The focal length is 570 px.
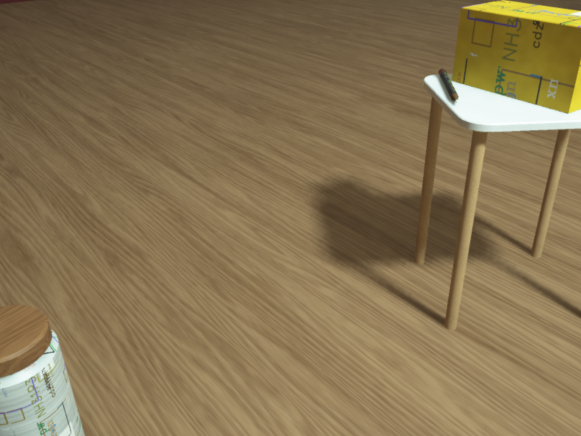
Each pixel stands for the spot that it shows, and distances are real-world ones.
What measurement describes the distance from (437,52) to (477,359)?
4.136 ft

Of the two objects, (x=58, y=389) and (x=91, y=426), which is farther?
(x=91, y=426)

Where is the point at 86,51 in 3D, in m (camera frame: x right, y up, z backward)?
(-0.612, 0.500, -1.723)

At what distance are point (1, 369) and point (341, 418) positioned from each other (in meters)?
0.279

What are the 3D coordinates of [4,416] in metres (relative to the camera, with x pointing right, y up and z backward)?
(-0.185, -0.129, -0.373)

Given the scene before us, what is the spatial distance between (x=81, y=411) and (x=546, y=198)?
1.810 feet

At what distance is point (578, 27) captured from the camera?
46.8 cm

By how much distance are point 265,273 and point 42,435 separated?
13.48 inches

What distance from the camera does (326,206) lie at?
33.21 inches

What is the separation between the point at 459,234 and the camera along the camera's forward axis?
548 millimetres

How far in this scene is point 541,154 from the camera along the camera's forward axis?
99.5 centimetres

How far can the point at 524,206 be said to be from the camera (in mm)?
834

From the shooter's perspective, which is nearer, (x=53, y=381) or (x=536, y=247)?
(x=53, y=381)

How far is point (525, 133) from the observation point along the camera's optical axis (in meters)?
1.084

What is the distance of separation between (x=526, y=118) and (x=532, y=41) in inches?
2.81

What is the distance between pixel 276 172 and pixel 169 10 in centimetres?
162.8

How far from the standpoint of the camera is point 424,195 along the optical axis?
2.173 feet

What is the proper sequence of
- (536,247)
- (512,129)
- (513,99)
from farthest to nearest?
(536,247) → (513,99) → (512,129)

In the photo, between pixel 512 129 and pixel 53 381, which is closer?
pixel 53 381

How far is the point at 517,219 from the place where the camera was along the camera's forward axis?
0.801 m

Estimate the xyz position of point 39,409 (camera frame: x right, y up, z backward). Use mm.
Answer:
(-168, -128, -383)

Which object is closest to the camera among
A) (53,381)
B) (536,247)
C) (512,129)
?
(53,381)

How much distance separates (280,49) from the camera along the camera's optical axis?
1701mm
